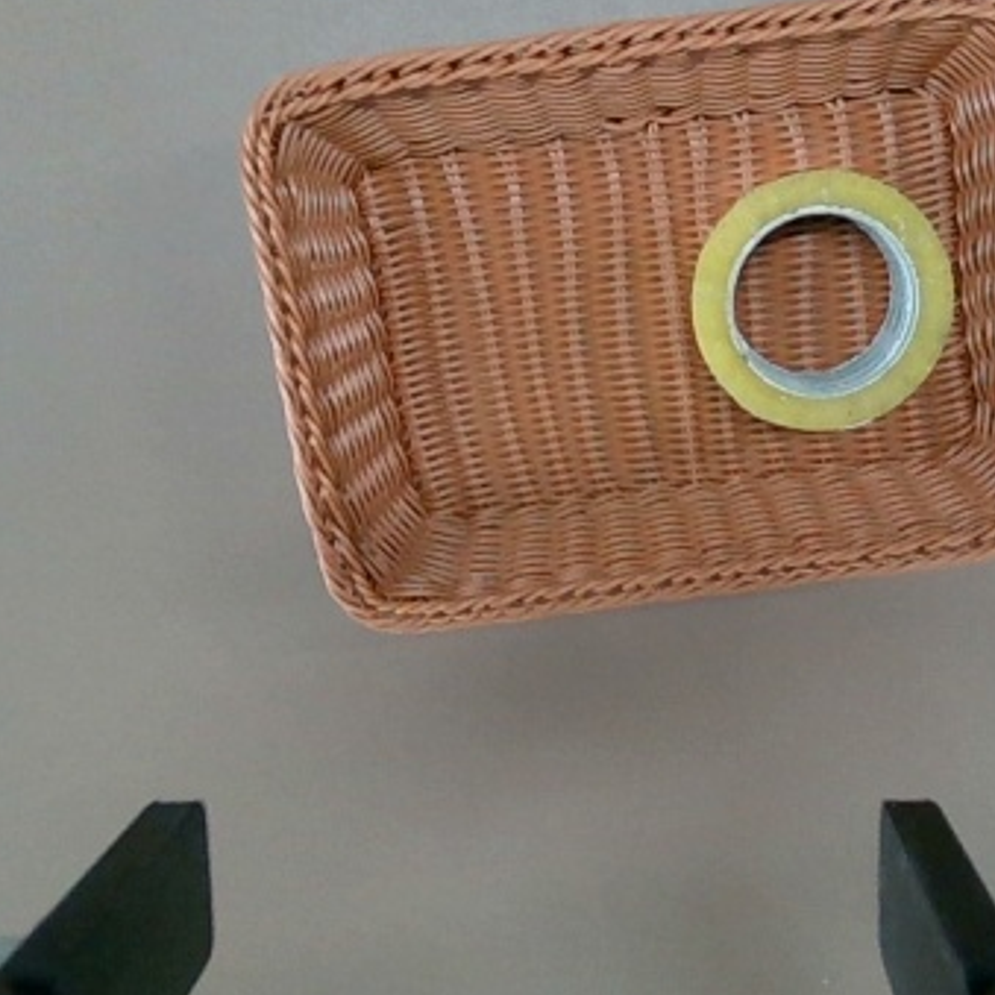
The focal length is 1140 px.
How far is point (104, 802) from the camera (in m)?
0.58
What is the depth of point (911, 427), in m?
0.55
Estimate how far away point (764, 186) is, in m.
0.48
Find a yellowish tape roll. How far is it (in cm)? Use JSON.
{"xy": [823, 400], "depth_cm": 49.4}
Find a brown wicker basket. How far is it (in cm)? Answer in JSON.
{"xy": [482, 221], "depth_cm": 53.0}
